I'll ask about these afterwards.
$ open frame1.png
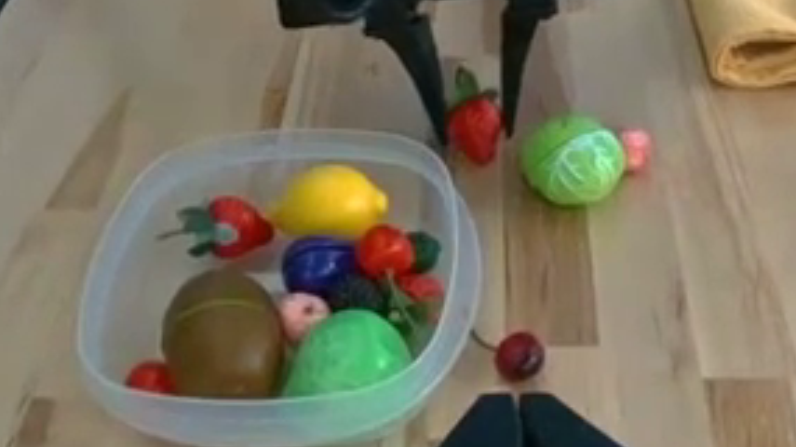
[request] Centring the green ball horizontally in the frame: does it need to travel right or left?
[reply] left
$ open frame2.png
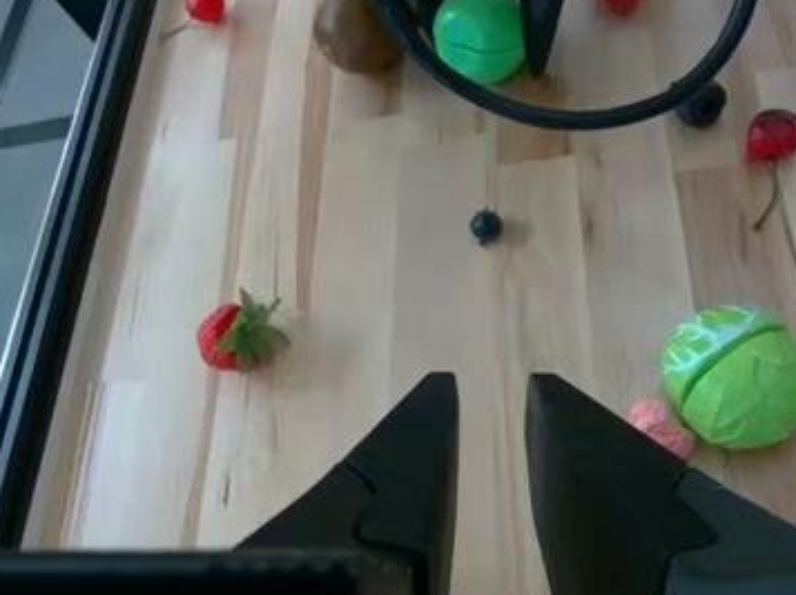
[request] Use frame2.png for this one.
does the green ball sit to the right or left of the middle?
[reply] right
